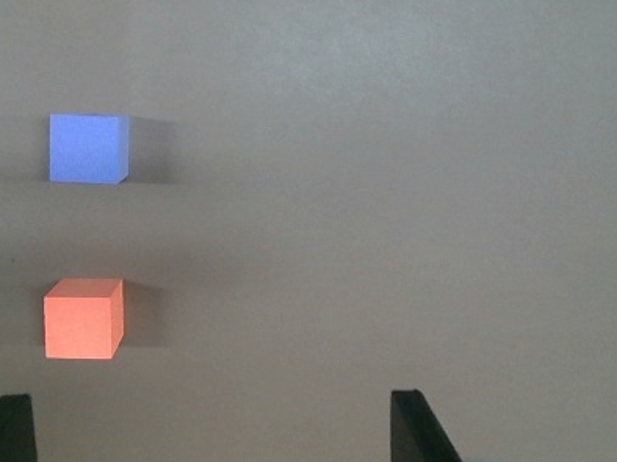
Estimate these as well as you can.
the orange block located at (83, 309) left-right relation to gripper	left
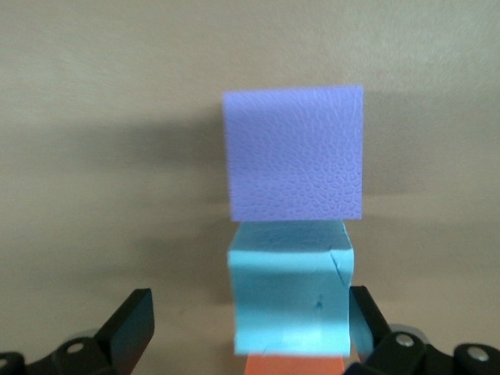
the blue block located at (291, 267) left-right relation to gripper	right
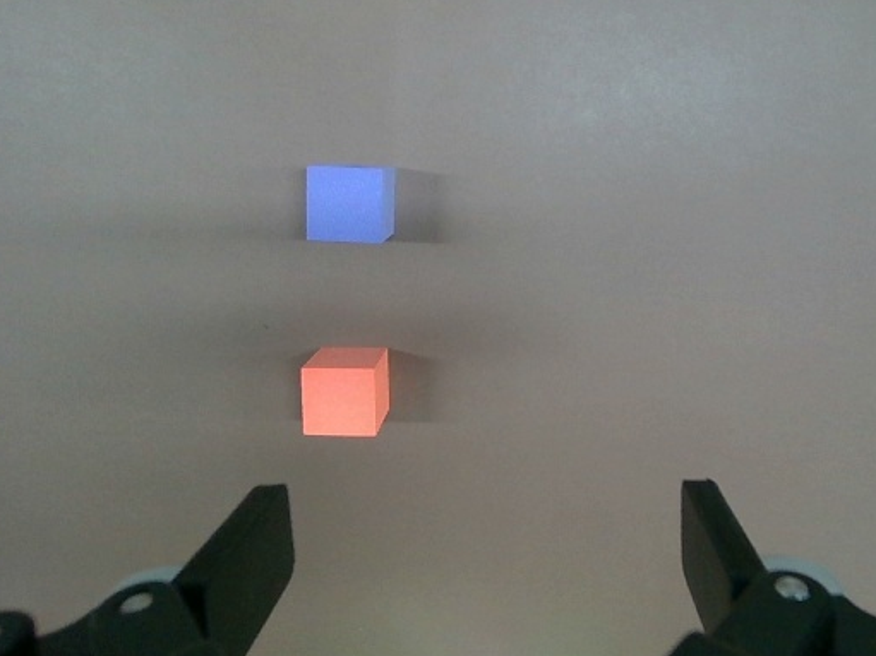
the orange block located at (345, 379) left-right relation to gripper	left
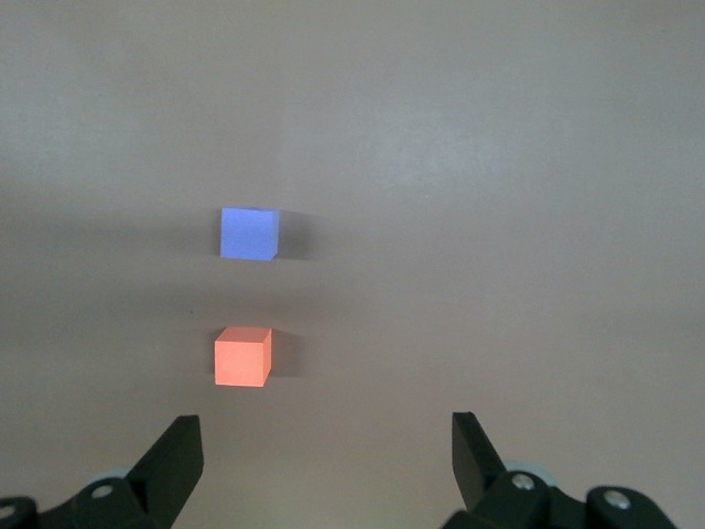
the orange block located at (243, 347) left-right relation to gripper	left
